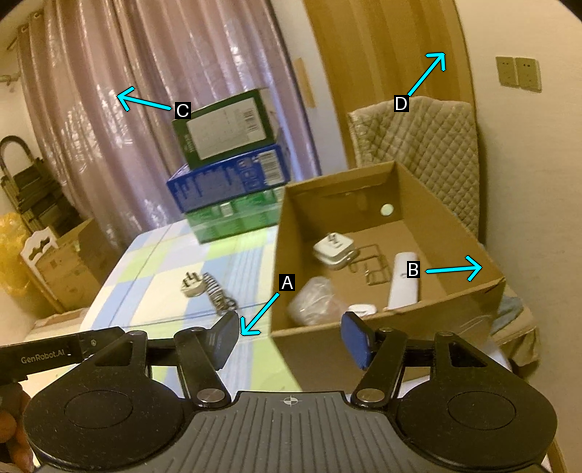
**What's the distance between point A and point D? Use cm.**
92.5

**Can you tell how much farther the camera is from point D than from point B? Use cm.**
35.4

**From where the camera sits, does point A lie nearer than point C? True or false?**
True.

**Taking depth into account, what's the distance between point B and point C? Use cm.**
185.5

